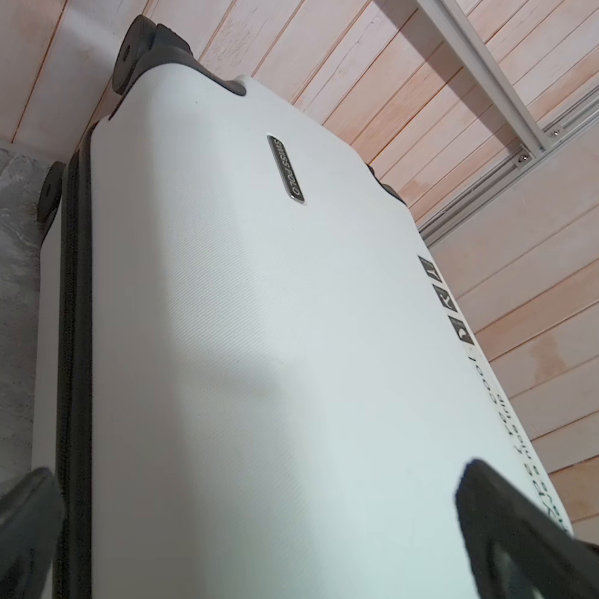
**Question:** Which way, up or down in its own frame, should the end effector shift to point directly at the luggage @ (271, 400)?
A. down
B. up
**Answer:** A. down

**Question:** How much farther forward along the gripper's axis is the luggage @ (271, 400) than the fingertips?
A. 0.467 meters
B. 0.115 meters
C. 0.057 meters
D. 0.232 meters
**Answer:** C. 0.057 meters

